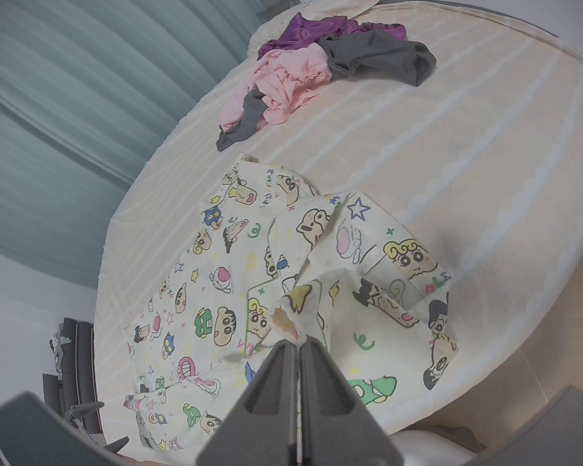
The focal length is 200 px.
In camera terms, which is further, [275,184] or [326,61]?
[326,61]

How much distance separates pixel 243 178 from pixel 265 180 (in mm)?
39

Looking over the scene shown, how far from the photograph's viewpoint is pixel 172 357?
27.8cm

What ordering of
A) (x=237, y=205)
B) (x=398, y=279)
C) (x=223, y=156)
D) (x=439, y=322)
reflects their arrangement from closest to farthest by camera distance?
(x=439, y=322), (x=398, y=279), (x=237, y=205), (x=223, y=156)

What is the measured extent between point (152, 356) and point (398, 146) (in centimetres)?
56.5

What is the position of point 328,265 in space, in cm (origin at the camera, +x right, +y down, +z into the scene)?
(3.9, 3.4, 20.2)

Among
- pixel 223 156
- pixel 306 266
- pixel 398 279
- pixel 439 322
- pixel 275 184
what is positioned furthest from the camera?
pixel 223 156

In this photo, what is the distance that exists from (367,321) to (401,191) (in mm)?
145

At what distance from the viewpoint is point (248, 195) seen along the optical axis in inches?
11.75

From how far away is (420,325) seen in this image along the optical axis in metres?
0.115

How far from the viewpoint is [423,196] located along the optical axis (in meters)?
0.183

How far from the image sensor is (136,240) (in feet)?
1.928

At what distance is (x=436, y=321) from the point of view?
0.120 m

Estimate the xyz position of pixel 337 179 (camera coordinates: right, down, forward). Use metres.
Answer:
(0.060, -0.069, 0.249)

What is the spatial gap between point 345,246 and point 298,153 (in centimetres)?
18.2

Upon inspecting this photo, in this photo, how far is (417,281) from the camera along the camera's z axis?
153 mm

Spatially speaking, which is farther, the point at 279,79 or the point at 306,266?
the point at 279,79

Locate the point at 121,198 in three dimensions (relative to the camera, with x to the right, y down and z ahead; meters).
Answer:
(-1.434, -0.298, 1.327)

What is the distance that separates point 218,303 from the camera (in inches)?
10.65

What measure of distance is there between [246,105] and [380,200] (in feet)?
1.139

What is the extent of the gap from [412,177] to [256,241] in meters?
0.213

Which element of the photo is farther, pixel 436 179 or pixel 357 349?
pixel 436 179

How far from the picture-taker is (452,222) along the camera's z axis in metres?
0.159
